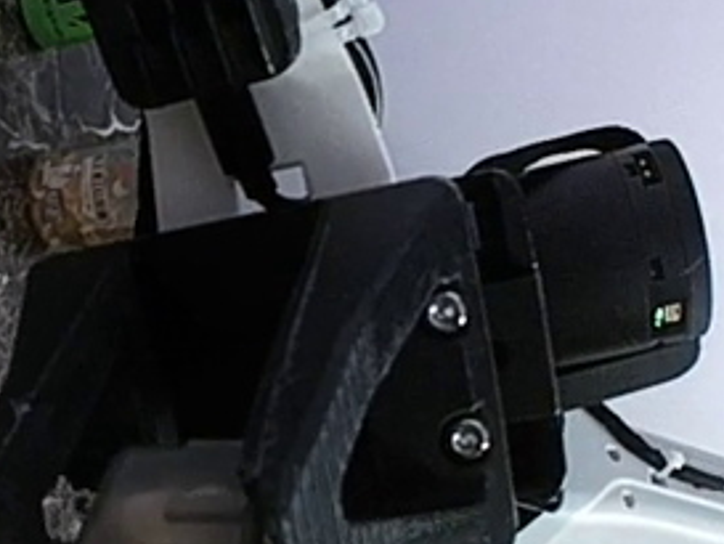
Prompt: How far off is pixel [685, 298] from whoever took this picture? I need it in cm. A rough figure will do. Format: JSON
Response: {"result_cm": 23}

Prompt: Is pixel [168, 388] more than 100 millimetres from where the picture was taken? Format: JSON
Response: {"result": true}

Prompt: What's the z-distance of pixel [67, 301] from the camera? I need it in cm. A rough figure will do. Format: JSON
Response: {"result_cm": 14}

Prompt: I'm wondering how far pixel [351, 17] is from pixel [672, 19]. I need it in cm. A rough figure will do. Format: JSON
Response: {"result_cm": 62}

